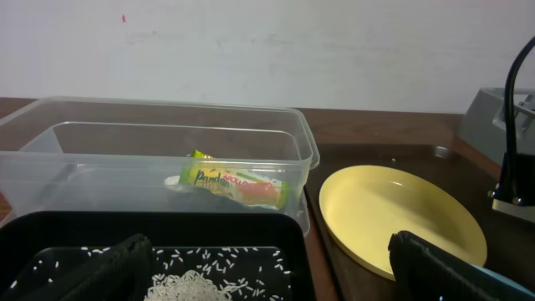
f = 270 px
(1) Along the approach direction, how far must the gripper still advance to reach the black tray seen at (45, 237)?
[A] 2 inches
[B] 5 inches
Solution: B
(2) how far is the black tray seen at (45, 237) off the gripper centerline, left or right?
[A] 8 inches right
[B] 8 inches left
Solution: B
